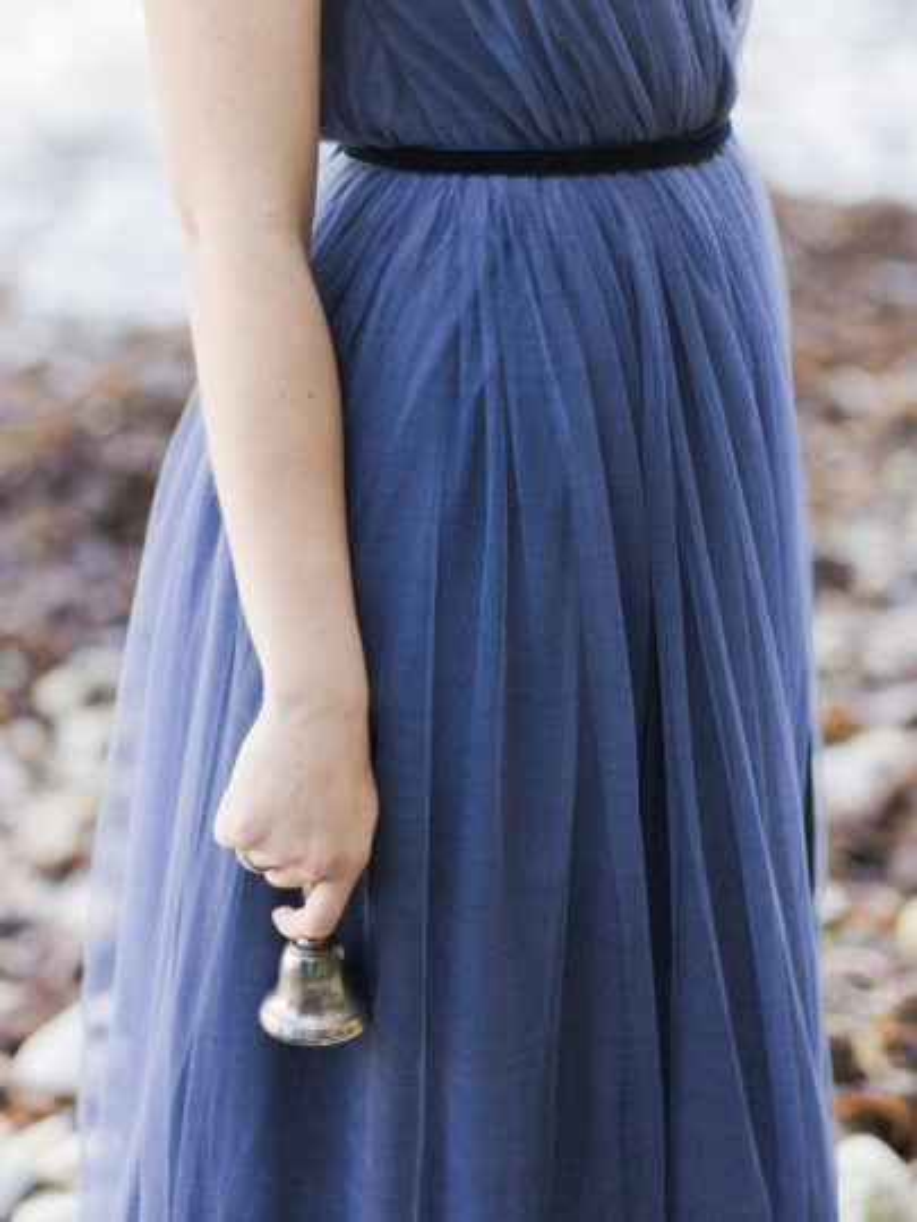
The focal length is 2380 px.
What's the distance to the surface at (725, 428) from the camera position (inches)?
50 in

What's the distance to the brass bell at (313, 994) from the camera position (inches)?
47 in

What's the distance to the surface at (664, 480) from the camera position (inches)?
49 in

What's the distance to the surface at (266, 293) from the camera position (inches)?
45 in

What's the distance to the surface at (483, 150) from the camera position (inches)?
48 in

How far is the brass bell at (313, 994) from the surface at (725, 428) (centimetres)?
37 cm

